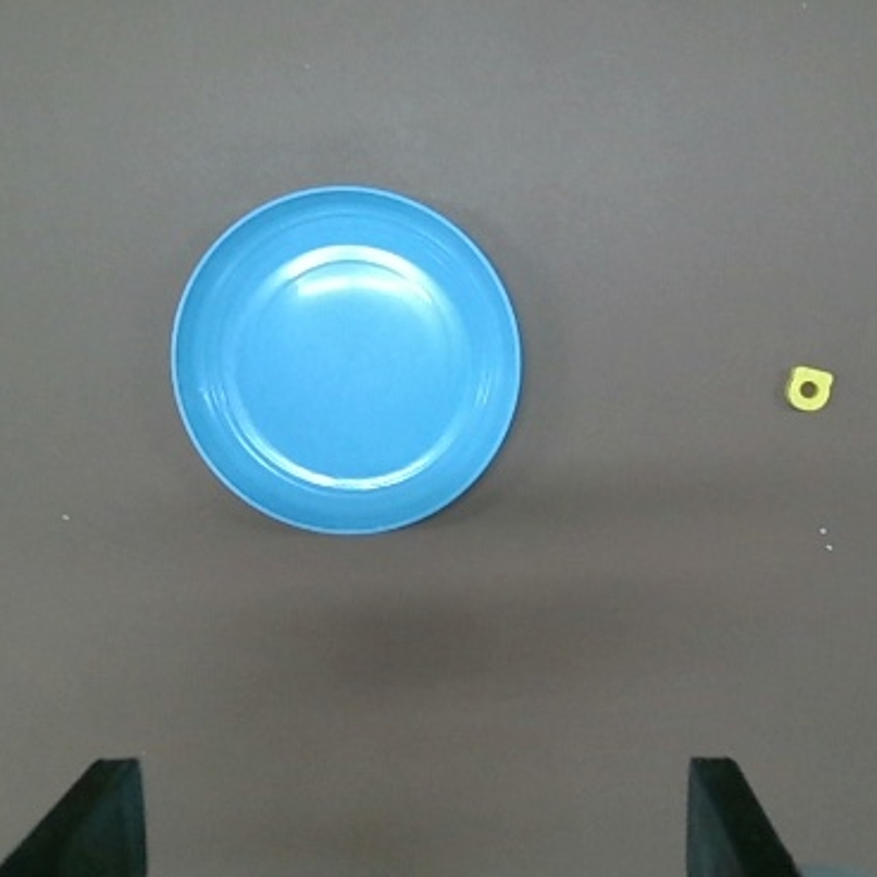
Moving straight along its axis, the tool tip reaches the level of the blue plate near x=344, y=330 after 0.381 m.
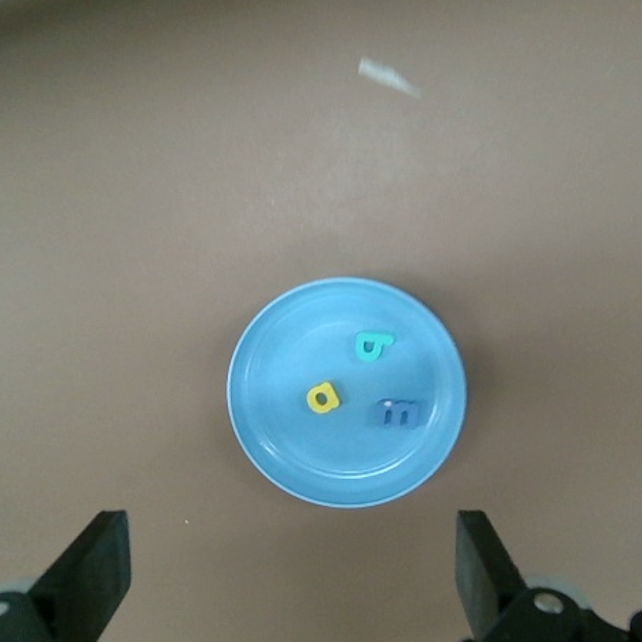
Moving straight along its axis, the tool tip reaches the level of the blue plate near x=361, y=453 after 0.311 m.
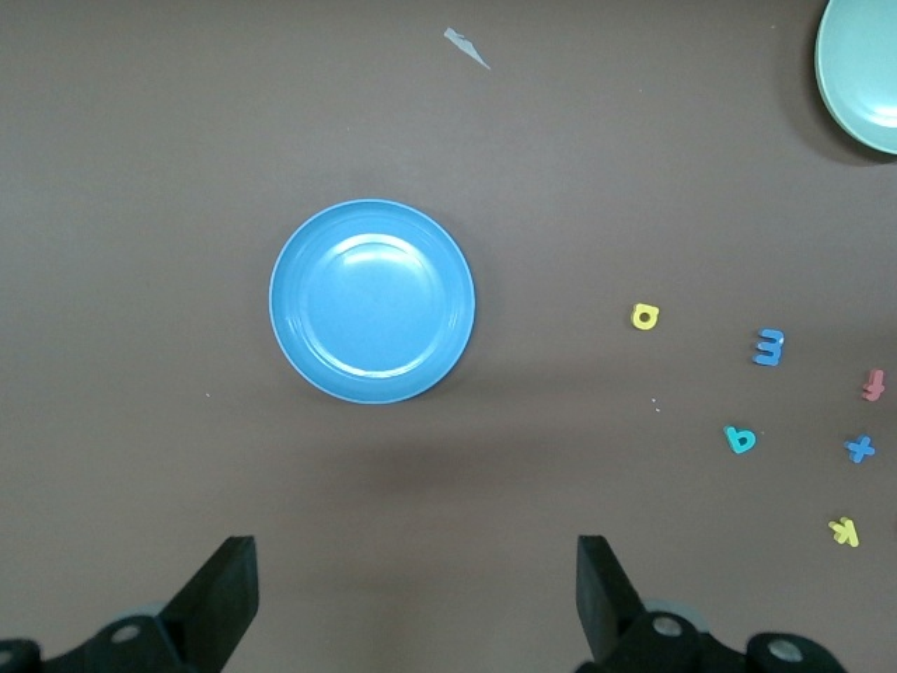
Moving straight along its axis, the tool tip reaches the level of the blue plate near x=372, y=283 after 0.380 m.
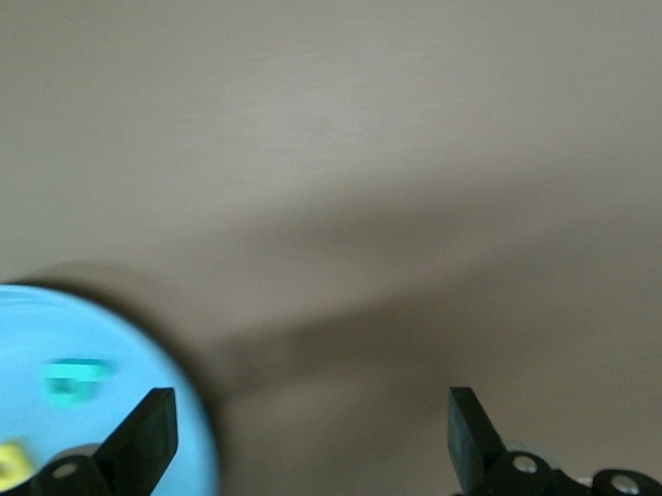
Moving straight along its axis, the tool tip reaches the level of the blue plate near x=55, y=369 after 0.073 m.
